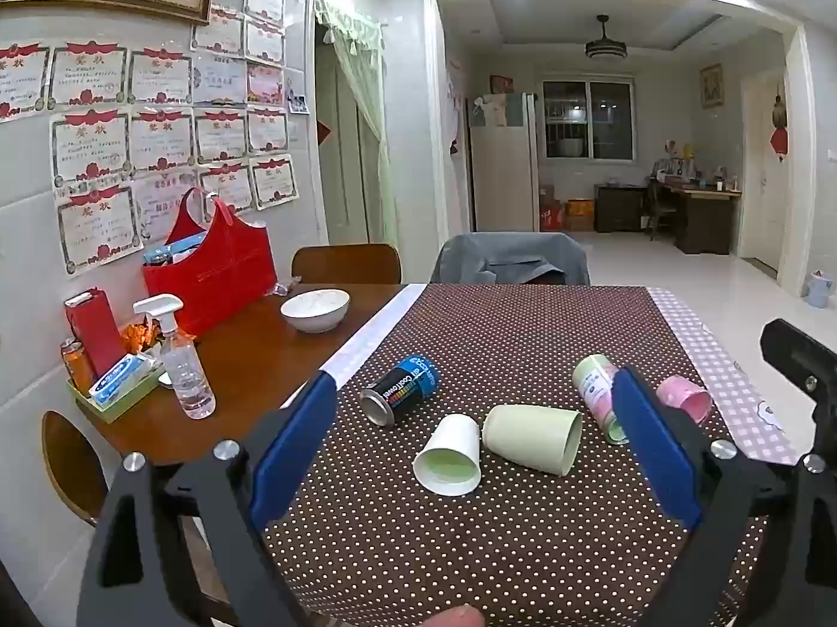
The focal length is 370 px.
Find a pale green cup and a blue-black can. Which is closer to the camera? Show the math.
Pale green cup: at (532, 438), depth: about 37.3 cm
Blue-black can: at (401, 389), depth: about 48.6 cm
Compare the depths: 37.3 < 48.6
Closer to the camera: pale green cup
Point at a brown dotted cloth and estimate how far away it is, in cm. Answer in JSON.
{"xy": [529, 339], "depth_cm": 71.7}
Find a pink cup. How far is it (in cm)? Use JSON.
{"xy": [685, 399], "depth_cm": 40.1}
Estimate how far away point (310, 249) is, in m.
1.279
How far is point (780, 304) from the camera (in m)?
2.254
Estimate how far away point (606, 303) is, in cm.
85.6
